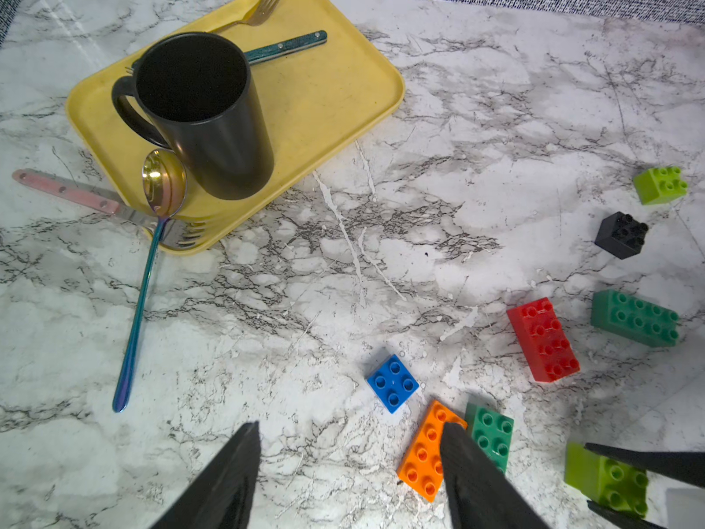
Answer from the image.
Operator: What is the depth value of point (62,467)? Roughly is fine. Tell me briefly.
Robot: Close to 22 centimeters.
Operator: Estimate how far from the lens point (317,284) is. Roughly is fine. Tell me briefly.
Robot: The camera is 27 centimeters from point (317,284).
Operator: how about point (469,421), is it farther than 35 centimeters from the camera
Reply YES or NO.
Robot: NO
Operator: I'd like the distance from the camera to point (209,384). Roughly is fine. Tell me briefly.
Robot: 24 centimeters, roughly.
